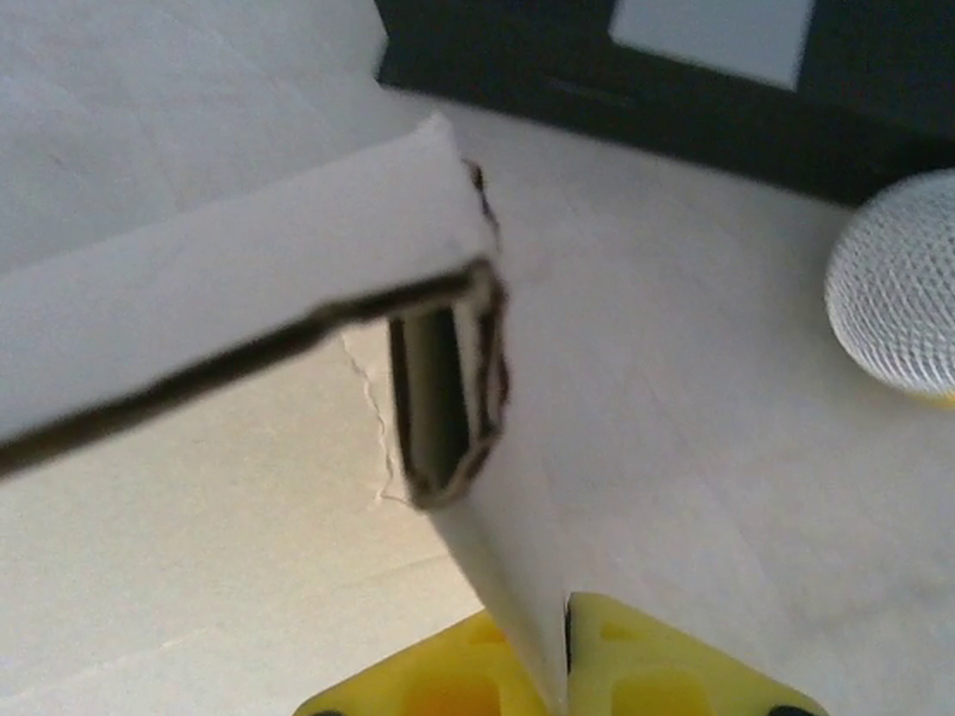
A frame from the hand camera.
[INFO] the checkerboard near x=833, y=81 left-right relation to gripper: right
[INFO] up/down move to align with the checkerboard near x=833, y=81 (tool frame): up: 6.7 centimetres
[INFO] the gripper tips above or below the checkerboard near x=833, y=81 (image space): below
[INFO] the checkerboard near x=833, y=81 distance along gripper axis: 8.8 centimetres
